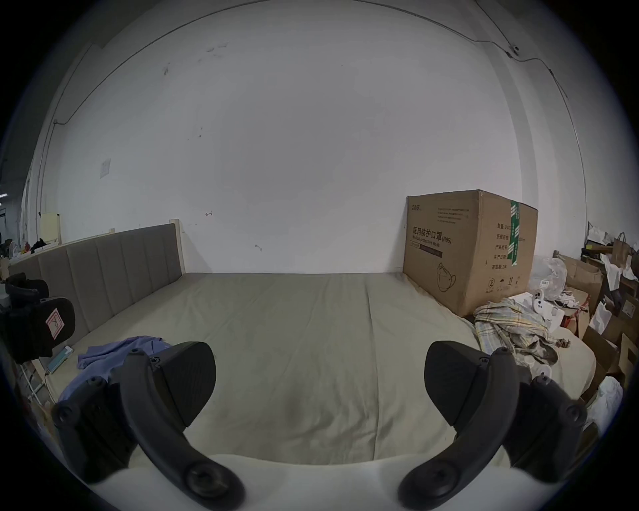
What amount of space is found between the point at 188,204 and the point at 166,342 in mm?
941

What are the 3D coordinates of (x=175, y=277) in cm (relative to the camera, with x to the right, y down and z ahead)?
(-92.8, 14.0, 98.8)

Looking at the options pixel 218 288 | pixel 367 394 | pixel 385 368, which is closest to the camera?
pixel 367 394

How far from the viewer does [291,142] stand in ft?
3.206

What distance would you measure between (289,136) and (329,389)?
1.189 meters

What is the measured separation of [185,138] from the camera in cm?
91.5

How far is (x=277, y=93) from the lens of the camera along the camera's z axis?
2.907ft

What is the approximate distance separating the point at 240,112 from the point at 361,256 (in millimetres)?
1212

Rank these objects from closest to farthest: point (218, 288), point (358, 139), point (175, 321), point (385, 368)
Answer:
1. point (385, 368)
2. point (175, 321)
3. point (218, 288)
4. point (358, 139)

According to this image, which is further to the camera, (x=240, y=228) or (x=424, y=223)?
(x=240, y=228)

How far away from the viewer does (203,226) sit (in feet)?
3.493

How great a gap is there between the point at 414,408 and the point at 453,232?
673 millimetres

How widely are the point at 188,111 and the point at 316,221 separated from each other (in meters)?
1.248

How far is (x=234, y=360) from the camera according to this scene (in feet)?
1.371

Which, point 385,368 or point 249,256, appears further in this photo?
point 249,256

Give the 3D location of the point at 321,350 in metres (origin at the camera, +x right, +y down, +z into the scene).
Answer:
(0.006, 0.259, 0.479)

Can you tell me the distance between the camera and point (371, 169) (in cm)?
102.7

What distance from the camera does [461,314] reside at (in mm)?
586

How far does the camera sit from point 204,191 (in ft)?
3.329

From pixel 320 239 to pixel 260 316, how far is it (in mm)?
607

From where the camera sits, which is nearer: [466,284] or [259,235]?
[466,284]

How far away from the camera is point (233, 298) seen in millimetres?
772

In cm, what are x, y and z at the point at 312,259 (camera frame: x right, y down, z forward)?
(-4.2, 2.2, 113.6)
